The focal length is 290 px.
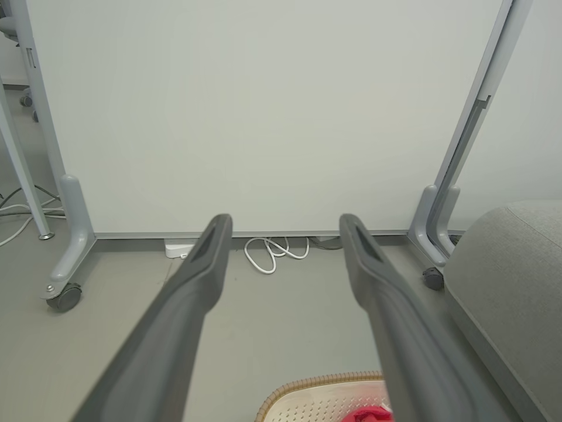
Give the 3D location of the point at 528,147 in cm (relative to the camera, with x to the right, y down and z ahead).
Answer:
(72.0, -18.5, 77.1)

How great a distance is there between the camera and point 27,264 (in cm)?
75.6

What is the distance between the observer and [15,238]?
83.6 cm

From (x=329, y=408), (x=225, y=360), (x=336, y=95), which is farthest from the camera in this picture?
(x=336, y=95)

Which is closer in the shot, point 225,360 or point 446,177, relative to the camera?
point 225,360

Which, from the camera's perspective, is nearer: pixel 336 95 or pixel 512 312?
pixel 512 312

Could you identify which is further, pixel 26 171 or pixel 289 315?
pixel 26 171

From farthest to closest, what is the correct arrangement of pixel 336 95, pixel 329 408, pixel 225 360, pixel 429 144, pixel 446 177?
pixel 446 177 → pixel 429 144 → pixel 336 95 → pixel 225 360 → pixel 329 408

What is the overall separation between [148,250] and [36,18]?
1.894 feet

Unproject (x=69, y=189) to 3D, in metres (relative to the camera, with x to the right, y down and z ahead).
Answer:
(-0.496, -0.051, 0.683)

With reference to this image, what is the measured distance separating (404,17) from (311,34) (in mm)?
205

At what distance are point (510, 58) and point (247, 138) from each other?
665 millimetres

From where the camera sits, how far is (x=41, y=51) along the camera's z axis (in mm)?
535

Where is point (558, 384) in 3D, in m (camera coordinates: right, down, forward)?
(0.403, 0.253, 0.379)

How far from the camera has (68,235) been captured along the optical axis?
867 mm

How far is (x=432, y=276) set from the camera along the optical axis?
77.5cm

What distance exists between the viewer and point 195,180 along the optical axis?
718 mm

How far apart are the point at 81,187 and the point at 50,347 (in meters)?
0.349

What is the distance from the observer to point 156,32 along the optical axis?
1.777ft

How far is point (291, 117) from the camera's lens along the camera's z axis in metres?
0.658

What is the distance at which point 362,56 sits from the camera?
0.603 metres

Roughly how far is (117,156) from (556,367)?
898mm

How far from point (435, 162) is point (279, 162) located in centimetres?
43.9
